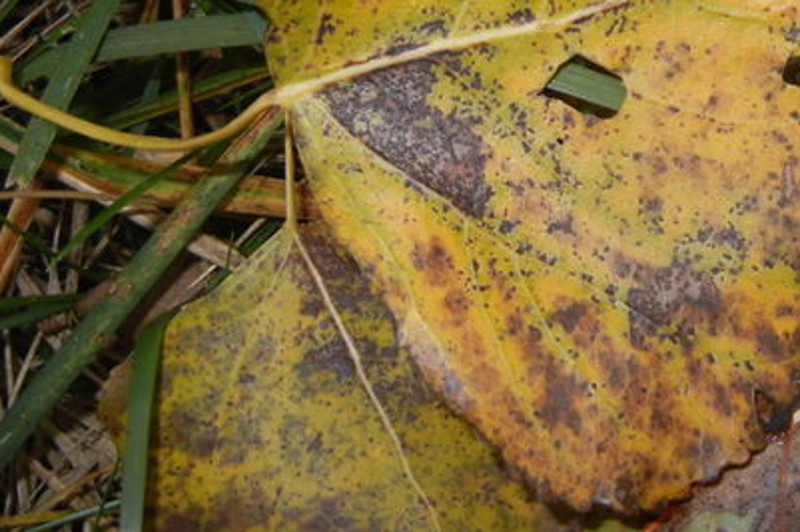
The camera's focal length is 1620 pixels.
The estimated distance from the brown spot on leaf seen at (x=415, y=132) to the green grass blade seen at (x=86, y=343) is 3.8 cm.
